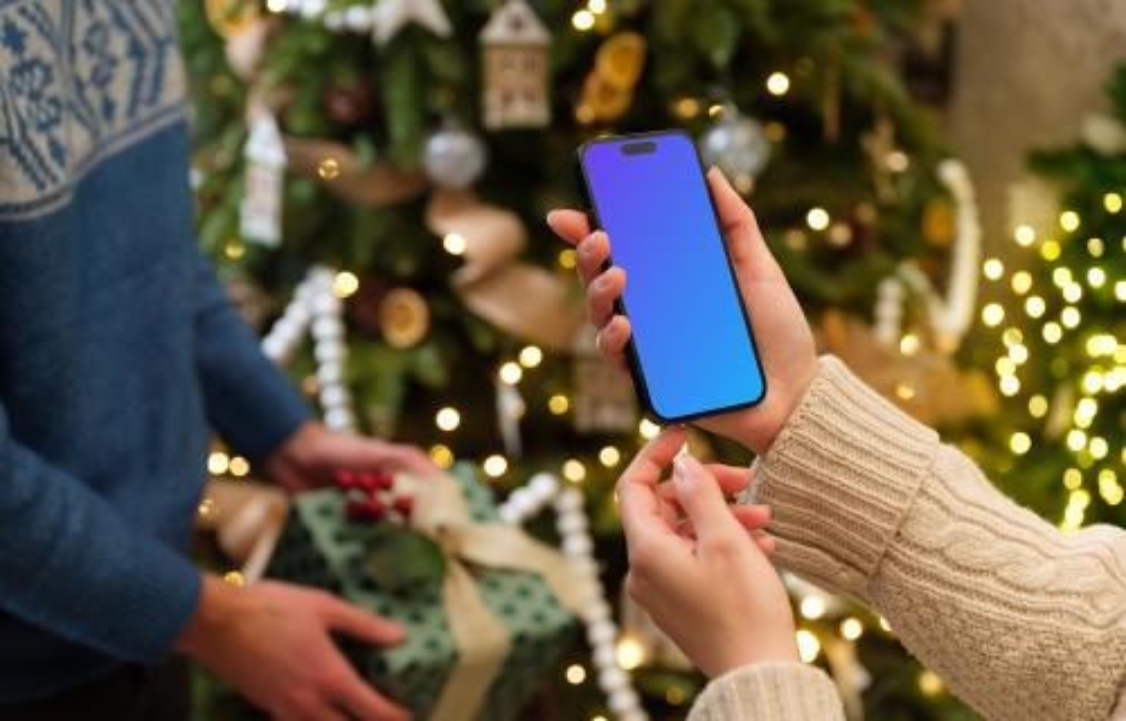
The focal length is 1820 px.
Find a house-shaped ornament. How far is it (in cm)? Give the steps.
Pixel: (262, 183)
Endpoints: (260, 242), (266, 113)
Apparent size = √((266 - 260)² + (242 - 113)²) = 129 px
True size ≈ 10.6 cm
Depth = focal length · true size / apparent size = 1820 · 10.6 / 129 = 149.6 cm
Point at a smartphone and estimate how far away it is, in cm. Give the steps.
Pixel: (672, 276)
Endpoints: (629, 136), (715, 413)
Apparent size = √((715 - 629)² + (413 - 136)²) = 290 px
True size ≈ 14.6 cm
Depth = focal length · true size / apparent size = 1820 · 14.6 / 290 = 91.6 cm
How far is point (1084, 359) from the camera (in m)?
1.734
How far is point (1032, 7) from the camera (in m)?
1.942
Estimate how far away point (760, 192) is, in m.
1.550
